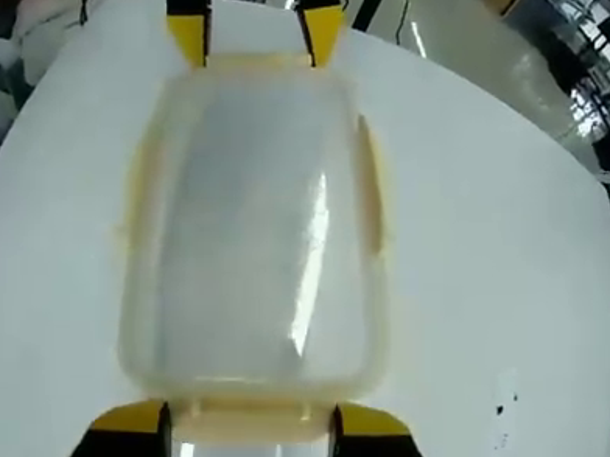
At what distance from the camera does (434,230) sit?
33.0cm

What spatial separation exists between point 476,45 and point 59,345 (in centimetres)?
323.2

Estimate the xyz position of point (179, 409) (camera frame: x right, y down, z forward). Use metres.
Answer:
(-0.041, 0.063, 0.094)

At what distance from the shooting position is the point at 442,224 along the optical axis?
33.7 cm

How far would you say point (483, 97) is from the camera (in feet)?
1.592

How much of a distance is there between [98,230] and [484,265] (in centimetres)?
39.6

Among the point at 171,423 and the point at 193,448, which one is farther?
the point at 193,448

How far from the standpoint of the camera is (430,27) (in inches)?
82.67

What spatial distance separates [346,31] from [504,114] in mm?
320

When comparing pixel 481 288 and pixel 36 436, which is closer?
pixel 36 436

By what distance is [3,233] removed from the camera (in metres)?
0.197

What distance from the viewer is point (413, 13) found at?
2.111 metres

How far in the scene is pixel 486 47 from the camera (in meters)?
2.362

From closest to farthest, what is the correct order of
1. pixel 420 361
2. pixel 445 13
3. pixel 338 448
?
pixel 338 448
pixel 420 361
pixel 445 13

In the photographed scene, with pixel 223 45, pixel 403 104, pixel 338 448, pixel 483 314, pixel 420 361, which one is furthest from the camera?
pixel 403 104

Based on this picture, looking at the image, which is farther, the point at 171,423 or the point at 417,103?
the point at 417,103

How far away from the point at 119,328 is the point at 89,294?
37mm

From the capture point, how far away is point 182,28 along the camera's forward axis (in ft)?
0.472

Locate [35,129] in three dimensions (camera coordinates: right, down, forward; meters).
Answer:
(-0.269, -0.109, 0.239)

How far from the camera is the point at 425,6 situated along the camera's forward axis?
2265 mm

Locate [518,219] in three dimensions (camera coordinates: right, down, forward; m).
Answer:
(0.307, -0.016, 0.393)

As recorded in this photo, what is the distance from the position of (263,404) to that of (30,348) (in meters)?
0.215

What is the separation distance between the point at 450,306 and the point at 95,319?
12.72 inches
